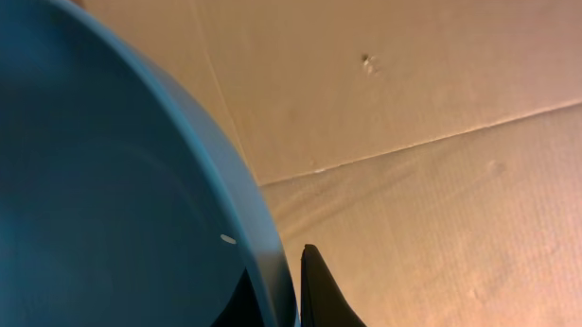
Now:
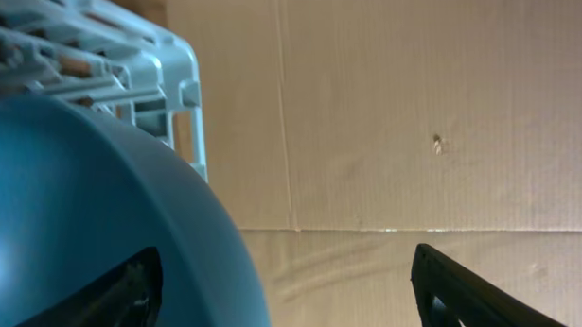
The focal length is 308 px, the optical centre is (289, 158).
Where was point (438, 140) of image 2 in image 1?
[367, 59]
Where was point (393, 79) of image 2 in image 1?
[308, 9]
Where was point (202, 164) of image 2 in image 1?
hidden
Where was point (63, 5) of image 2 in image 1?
out of view
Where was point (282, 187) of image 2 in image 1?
[235, 148]
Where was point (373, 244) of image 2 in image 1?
[333, 181]
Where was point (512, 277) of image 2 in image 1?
[473, 180]
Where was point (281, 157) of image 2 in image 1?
[226, 119]
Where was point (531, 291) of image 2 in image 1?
[495, 190]
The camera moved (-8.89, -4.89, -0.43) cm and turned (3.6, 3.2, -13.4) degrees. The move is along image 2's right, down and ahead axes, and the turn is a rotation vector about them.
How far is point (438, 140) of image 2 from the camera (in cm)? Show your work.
Match in image 1: (367, 59)
Lens distortion: small
Corrected for the turn = (367, 59) rotated by (-3.6, -3.2, 13.4) degrees = (366, 99)
Shift in x = 366 − 438 = -72 px
Pixels from centre = 366 − 289 = 77 px
Depth = (focal length × move right − pixels from centre × move ahead) / shift = (308 × (-8.89) − 77 × (-0.43)) / (-72) = (-2738.12 − (-33.11)) / (-72) = -2705.01 / (-72) = 37.6 cm
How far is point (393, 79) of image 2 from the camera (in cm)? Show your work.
Match in image 1: (308, 9)
Lens distortion: small
Corrected for the turn = (308, 9) rotated by (-3.6, -3.2, 13.4) degrees = (321, 39)
Shift in x = 321 − 393 = -72 px
Pixels from centre = 321 − 289 = 32 px
Depth = (focal length × move right − pixels from centre × move ahead) / shift = (308 × (-8.89) − 32 × (-0.43)) / (-72) = (-2738.12 − (-13.76)) / (-72) = -2724.36 / (-72) = 37.8 cm
